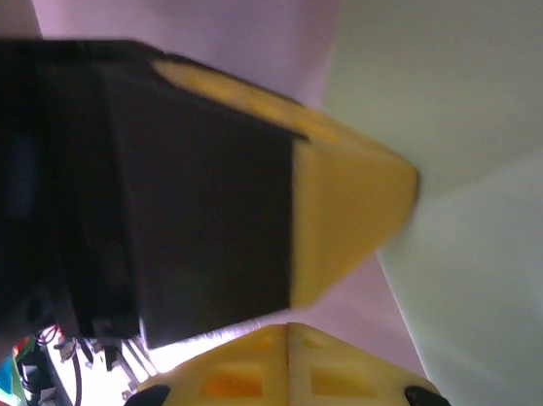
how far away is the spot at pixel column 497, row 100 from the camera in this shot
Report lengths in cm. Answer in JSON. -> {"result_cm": 7.5}
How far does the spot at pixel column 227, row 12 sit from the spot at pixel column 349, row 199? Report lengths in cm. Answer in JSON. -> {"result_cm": 8.7}
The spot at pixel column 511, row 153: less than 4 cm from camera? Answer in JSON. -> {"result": false}
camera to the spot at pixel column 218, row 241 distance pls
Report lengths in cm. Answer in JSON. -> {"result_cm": 7.2}
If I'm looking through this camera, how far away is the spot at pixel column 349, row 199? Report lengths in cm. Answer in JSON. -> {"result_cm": 7.5}
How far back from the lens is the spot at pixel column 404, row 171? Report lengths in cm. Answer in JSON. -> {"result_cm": 8.6}
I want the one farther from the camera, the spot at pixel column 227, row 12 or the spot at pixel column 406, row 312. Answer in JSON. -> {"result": "spot at pixel column 227, row 12"}
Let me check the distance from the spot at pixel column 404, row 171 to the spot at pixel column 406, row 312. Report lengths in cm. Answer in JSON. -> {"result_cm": 4.2}
